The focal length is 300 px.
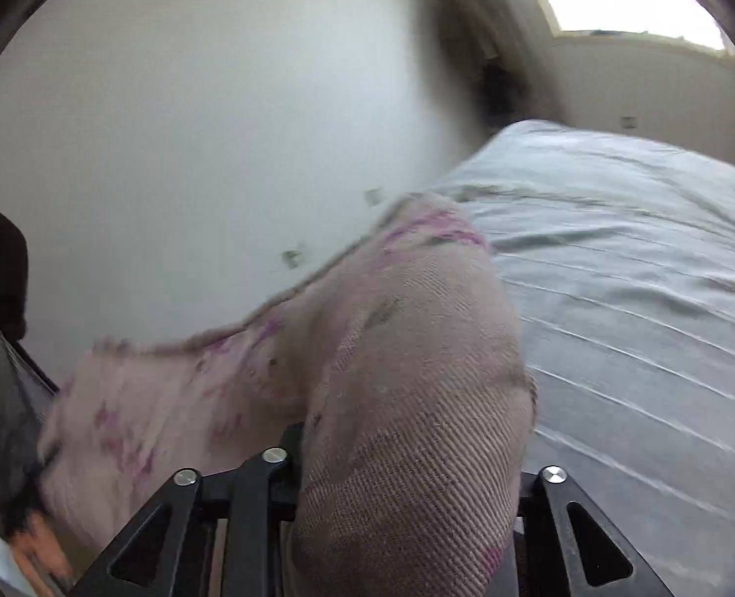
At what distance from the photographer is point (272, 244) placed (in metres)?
1.253

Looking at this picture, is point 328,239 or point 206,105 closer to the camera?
point 206,105

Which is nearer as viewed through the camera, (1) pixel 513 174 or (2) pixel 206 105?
(1) pixel 513 174

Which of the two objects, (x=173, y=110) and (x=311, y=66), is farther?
(x=311, y=66)

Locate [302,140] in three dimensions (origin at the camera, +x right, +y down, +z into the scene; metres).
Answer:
(-0.290, -0.708, 1.202)

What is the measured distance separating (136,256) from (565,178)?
139.7 cm

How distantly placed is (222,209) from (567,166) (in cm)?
119.6

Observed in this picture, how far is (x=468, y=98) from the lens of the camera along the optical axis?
1.752 metres

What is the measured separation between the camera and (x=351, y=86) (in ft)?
4.117

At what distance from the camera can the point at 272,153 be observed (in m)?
1.141

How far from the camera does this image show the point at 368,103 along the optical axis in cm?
134.1

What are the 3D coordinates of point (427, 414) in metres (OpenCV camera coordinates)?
(0.013, 0.025, 0.062)

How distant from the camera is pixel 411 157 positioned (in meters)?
1.593

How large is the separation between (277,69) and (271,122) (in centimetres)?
27.3

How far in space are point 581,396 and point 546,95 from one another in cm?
216.5

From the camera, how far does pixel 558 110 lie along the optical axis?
1.489 m

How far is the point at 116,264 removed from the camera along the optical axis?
85.3cm

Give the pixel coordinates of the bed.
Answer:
(640, 277)
